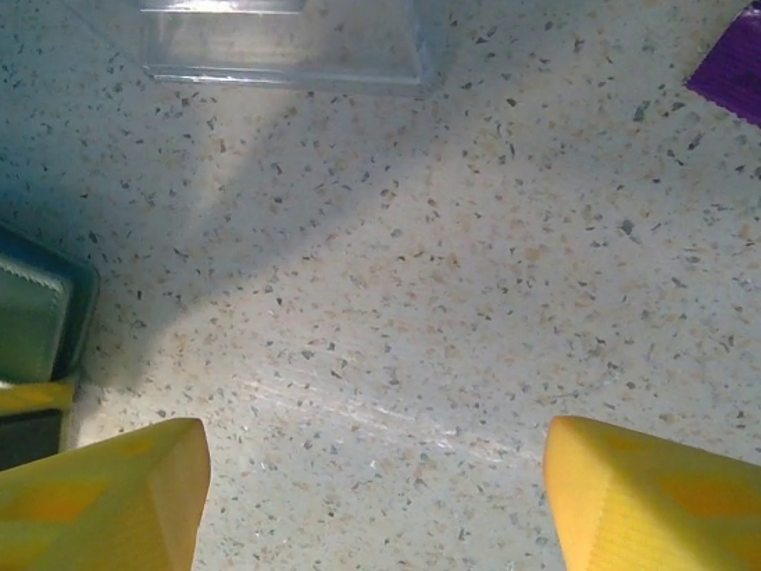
Give the vertical distance between the gripper's pointing direction and the snack packet at (756, 71) in the hand-mounted camera view. (in millimeters) A rough figure will do. -> up 52 mm
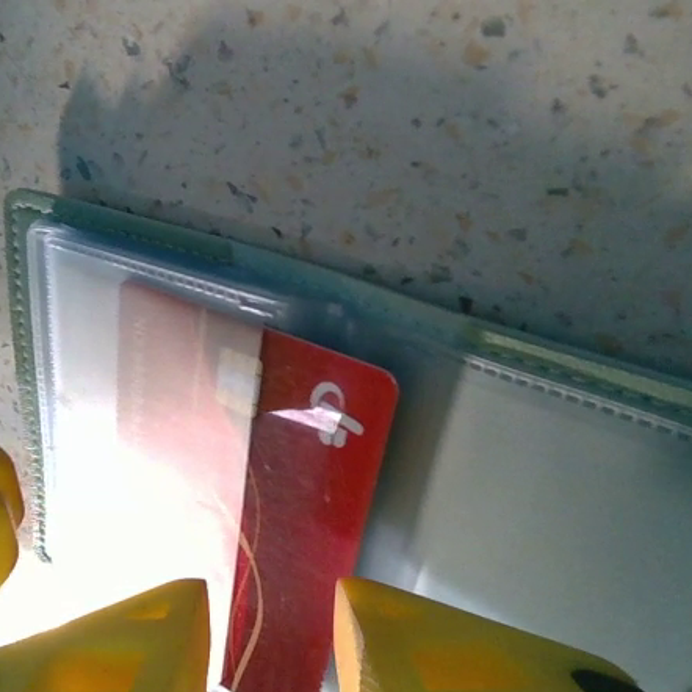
Give the vertical distance between the gripper's pointing direction and the red credit card at (327, 403) in the hand-mounted camera view. (in millimeters) A rough figure will do. -> up 26 mm
